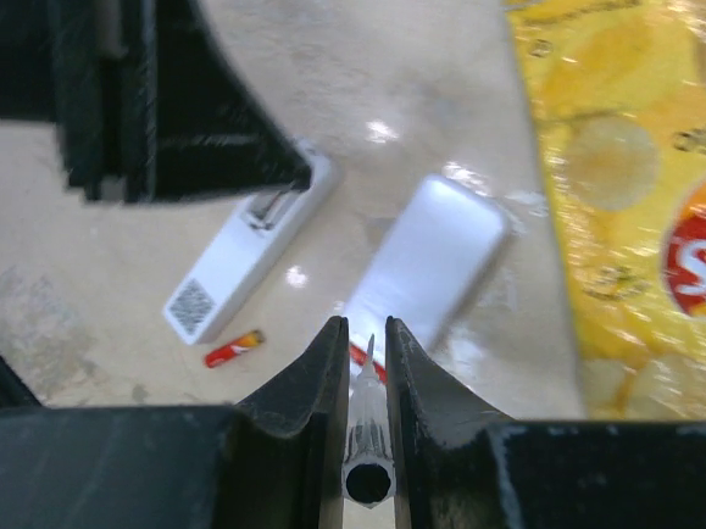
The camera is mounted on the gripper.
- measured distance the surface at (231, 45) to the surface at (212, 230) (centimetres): 13.1
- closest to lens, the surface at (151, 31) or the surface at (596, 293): surface at (151, 31)
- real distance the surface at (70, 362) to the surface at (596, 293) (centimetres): 38.0
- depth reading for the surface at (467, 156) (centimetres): 26.7
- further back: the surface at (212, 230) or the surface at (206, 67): surface at (212, 230)
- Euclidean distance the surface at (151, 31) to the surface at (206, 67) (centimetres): 2.6
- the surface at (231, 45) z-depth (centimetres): 34.0
